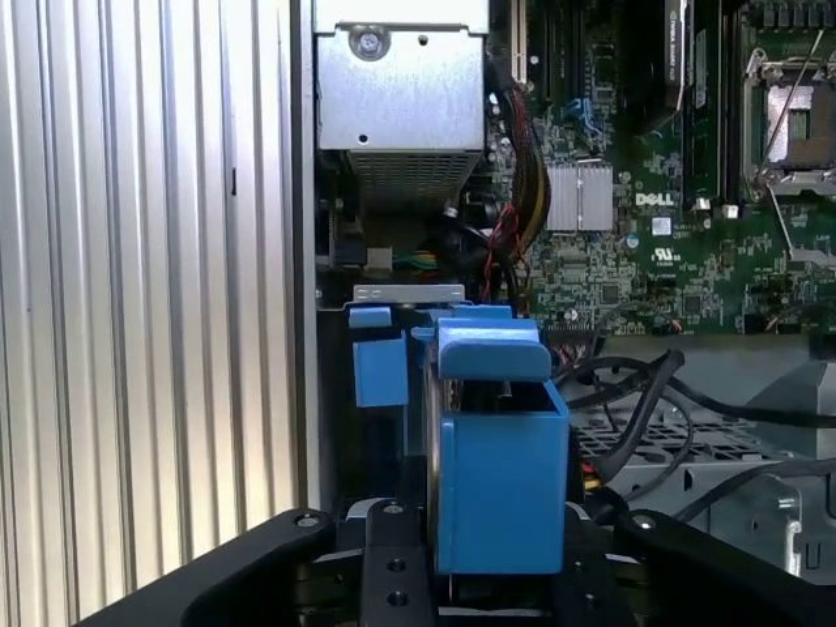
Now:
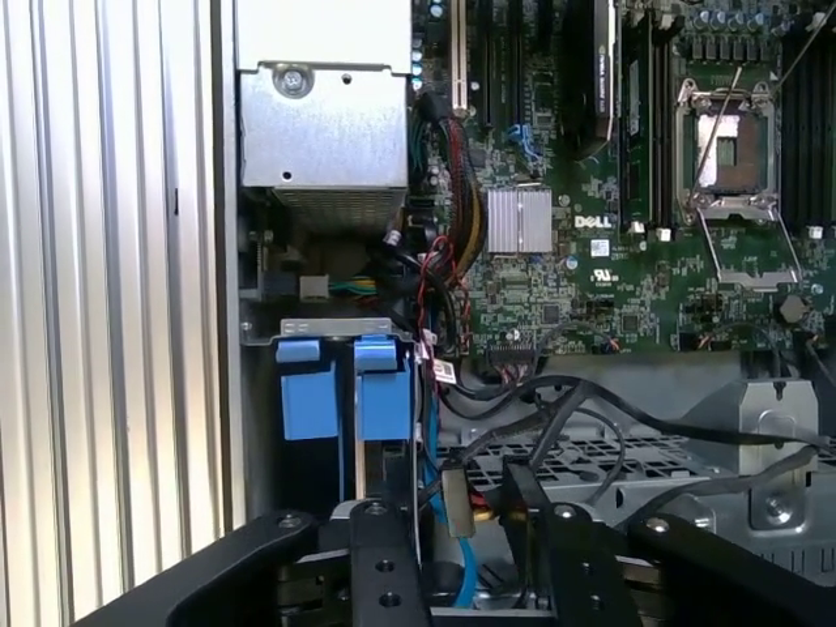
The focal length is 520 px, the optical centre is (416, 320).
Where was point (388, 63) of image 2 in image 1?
[465, 23]
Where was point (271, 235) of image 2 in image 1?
[341, 203]
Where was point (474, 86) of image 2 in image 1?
[534, 60]
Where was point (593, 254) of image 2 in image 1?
[654, 232]
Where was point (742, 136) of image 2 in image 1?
[816, 108]
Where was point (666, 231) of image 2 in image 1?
[734, 208]
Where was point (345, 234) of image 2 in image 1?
[403, 211]
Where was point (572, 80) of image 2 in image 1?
[637, 51]
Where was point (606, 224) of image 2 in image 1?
[668, 201]
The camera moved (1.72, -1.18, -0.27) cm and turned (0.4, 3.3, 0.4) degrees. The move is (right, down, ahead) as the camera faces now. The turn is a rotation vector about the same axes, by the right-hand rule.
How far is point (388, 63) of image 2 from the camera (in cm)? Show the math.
Same point in image 1: (465, 23)
Lens distortion: small
Without the rotation = (465, 23) rotated by (-0.4, -3.3, -0.4) degrees = (433, 29)
Shift in x = 433 - 388 = 45 px
Pixels from centre = 433 - 416 = 17 px
Depth = (focal length * move right - pixels from centre * move ahead) / shift = (520 * 1.72 - 17 * (-0.27)) / 45 = (894.4 - (-4.59)) / 45 = 898.99 / 45 = 20.0 cm
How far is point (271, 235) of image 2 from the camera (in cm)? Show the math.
Same point in image 1: (341, 203)
Lens distortion: small
Without the rotation = (341, 203) rotated by (-0.4, -3.3, -0.4) degrees = (309, 206)
Shift in x = 309 - 271 = 38 px
Pixels from centre = 309 - 416 = -107 px
Depth = (focal length * move right - pixels from centre * move ahead) / shift = (520 * 1.72 - (-107) * (-0.27)) / 38 = (894.4 - 28.89) / 38 = 865.51 / 38 = 22.8 cm
